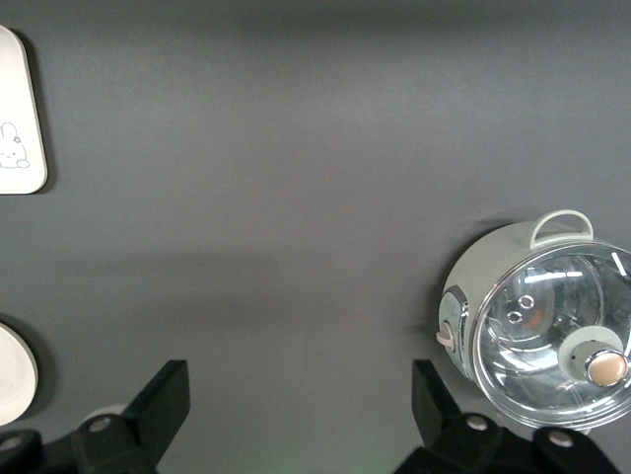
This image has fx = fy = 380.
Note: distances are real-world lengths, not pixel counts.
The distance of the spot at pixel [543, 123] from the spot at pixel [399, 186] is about 0.211 m.
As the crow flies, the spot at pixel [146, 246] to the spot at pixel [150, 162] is 0.124 m.
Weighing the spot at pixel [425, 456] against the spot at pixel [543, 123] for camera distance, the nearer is the spot at pixel [425, 456].
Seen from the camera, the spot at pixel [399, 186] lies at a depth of 0.540 m.
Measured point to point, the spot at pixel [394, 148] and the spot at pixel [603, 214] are 0.319 m apart.
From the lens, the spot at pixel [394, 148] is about 0.529 m away.
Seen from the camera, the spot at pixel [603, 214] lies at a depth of 0.544 m.
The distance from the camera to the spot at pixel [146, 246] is 0.569 m.
